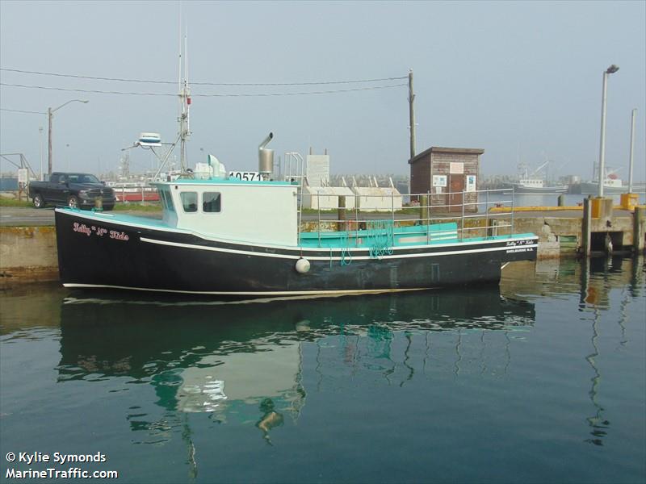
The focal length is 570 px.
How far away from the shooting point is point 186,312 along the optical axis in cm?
1269

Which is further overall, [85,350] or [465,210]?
[465,210]

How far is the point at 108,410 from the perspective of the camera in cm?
747

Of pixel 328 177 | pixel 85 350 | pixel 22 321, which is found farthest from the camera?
pixel 328 177

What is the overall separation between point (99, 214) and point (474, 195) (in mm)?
19724

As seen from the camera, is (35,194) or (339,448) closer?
(339,448)

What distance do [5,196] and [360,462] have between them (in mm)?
34305

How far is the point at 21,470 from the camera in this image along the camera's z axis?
19.7 feet

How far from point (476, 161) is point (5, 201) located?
2281 cm

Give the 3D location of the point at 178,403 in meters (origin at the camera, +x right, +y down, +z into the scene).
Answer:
(-1.96, 2.20, 7.75)

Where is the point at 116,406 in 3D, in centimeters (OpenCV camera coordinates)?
(-276, 220, 764)

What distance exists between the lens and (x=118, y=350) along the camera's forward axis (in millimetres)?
10094

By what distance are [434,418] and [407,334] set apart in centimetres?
414

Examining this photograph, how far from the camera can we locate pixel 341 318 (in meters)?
12.7

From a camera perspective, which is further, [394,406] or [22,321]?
[22,321]

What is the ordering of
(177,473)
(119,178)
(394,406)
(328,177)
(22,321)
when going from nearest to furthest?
(177,473)
(394,406)
(22,321)
(328,177)
(119,178)

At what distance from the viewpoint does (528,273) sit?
19.4 metres

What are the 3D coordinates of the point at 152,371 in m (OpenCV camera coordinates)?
(-2.70, 2.05, 9.04)

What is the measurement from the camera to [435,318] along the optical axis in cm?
1267

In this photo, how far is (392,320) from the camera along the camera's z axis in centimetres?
1242

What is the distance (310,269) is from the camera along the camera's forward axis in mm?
14141

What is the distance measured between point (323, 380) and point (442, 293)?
738 cm

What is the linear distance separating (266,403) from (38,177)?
141 ft
